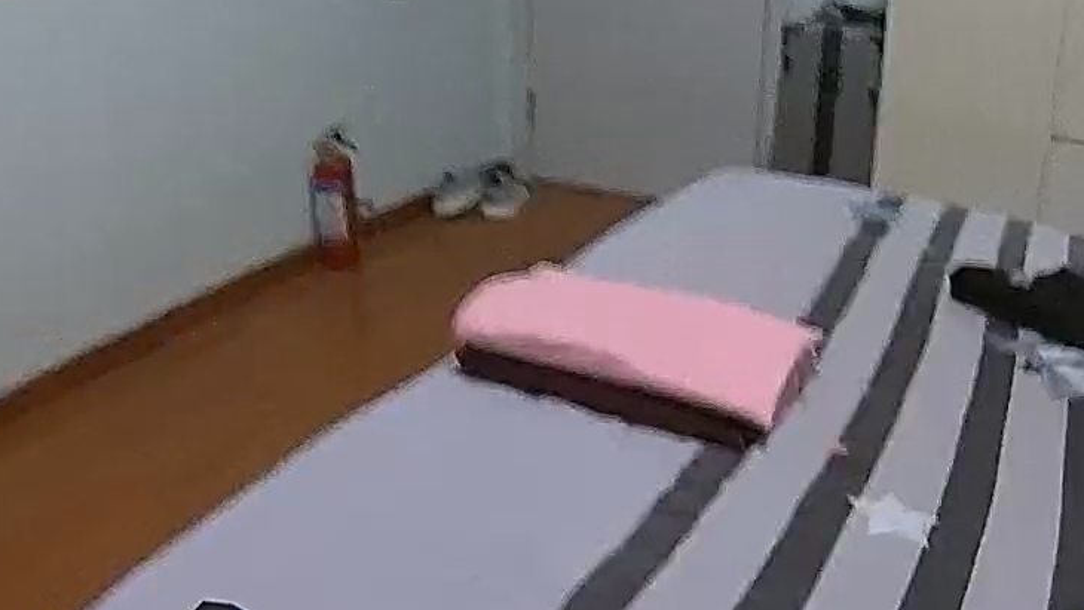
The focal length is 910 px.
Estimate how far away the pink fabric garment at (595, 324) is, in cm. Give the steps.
Physical span ~ 32.5 cm
Edges: (474, 291), (802, 382)
Span in the image = sqrt((802 - 474)**2 + (382 - 291)**2) = 340 px
Depth = focal length * physical span / span in the image = 910 * 32.5 / 340 = 87.0 cm
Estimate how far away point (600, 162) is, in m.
2.861
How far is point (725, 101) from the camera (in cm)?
262.6
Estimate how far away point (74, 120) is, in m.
1.501
